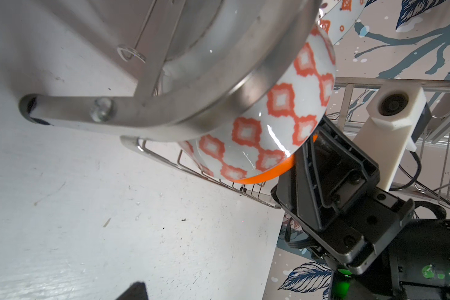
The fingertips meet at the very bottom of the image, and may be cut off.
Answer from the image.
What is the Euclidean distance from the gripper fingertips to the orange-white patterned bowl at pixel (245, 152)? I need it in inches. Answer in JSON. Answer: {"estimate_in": 2.4}
